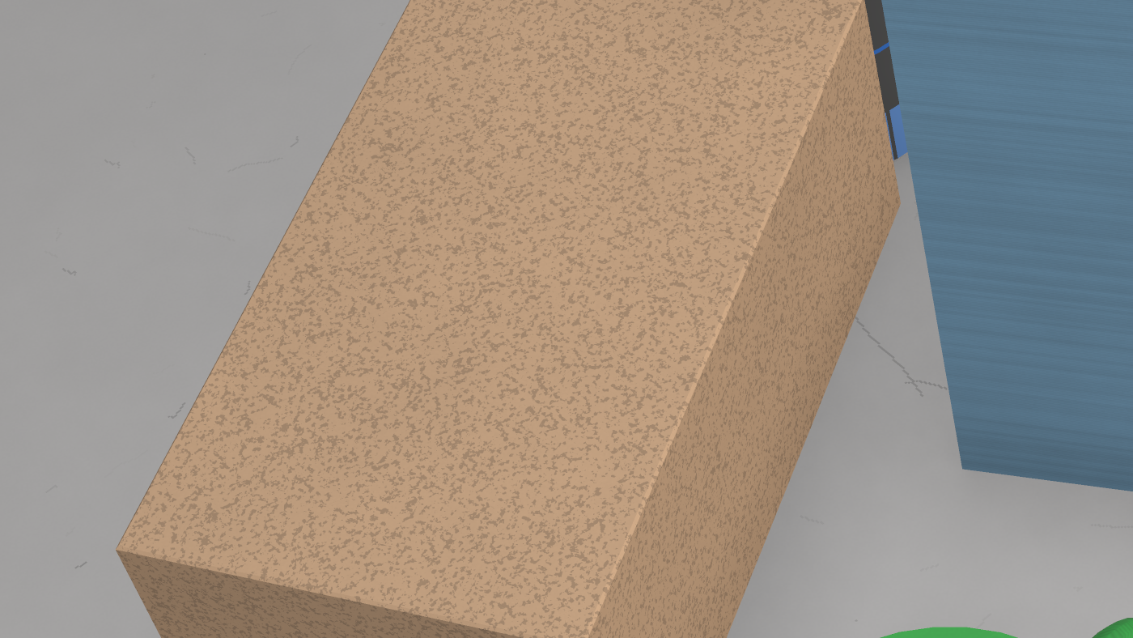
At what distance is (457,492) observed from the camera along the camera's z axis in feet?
2.685

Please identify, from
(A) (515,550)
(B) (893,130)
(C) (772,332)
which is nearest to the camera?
(A) (515,550)

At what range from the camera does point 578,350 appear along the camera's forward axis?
84.0cm

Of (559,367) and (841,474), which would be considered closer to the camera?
(559,367)

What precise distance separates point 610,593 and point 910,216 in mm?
218

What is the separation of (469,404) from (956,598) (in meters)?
0.146

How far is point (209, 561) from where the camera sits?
2.690 ft

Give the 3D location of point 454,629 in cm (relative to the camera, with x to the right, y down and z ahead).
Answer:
(-2.7, 7.6, 79.7)

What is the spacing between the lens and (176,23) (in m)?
1.081

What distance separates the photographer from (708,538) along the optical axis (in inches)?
33.65

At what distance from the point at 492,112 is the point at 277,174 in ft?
0.479

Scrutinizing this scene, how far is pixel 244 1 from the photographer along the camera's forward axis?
1082 mm

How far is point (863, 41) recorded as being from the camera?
90.8 cm

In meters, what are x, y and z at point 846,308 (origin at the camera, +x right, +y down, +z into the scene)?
(0.080, -0.003, 0.934)

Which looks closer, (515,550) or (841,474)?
(515,550)

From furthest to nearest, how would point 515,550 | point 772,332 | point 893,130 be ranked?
point 893,130, point 772,332, point 515,550

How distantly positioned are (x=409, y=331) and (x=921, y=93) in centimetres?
15.6

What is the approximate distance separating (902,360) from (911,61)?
6.73 inches

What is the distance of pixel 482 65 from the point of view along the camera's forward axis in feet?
2.995

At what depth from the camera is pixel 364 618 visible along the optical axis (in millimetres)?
810

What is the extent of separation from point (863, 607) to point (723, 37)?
6.36 inches

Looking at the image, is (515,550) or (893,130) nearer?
(515,550)

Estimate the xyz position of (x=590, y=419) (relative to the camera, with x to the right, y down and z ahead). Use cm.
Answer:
(0.6, 2.6, 82.5)
